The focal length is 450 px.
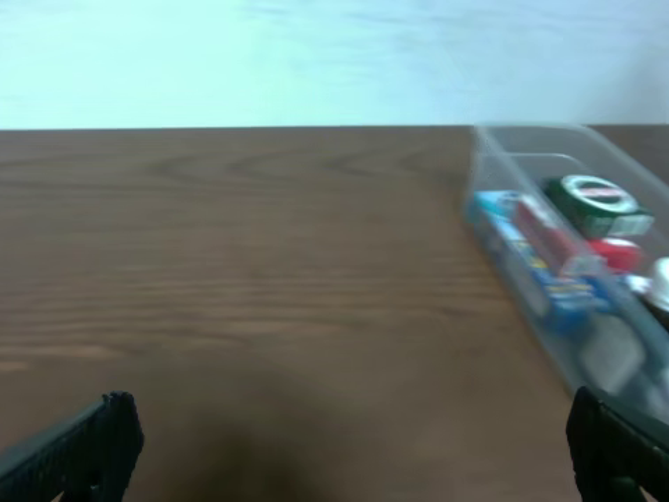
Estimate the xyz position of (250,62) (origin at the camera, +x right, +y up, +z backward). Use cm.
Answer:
(-10.2, 22.9, -55.0)

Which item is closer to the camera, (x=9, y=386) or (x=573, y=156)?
(x=9, y=386)

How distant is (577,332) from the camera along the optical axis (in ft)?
1.100

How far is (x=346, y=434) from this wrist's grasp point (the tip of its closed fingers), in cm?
21.4

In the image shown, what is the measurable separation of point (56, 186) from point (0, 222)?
6.8cm

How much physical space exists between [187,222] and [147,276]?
7.9 centimetres

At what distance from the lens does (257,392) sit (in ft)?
1.013

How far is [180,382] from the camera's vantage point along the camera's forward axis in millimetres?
310

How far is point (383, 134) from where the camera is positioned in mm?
624

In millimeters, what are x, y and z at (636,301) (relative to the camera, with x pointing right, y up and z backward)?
(182, -31, -267)

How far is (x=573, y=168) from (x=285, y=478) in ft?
1.315

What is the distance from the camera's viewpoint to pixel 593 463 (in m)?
0.085

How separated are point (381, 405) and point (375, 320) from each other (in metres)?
0.077

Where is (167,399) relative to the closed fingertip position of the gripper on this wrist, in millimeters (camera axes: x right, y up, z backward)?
(-111, -64, -205)

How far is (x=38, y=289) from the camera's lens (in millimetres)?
363

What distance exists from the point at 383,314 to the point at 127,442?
29.4 cm

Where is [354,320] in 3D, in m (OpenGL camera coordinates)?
(0.017, -0.056, -0.367)

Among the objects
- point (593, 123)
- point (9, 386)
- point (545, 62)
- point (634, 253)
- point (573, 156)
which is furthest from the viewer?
point (593, 123)

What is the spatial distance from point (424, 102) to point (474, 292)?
1.100 ft

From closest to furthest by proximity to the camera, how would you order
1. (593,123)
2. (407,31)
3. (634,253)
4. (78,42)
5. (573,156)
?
(634,253) < (573,156) < (78,42) < (407,31) < (593,123)

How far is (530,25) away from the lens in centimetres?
58.7

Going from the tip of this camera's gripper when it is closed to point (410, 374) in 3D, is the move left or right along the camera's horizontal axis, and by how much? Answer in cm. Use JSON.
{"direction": "right", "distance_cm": 5.5}

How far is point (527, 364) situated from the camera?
1.136 feet

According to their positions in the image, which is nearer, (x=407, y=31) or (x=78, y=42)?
(x=78, y=42)

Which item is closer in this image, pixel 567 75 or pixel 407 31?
pixel 407 31

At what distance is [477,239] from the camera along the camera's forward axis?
0.460 m

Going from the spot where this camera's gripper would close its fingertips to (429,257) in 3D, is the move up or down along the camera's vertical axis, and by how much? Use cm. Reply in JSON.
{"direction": "up", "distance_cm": 2.8}
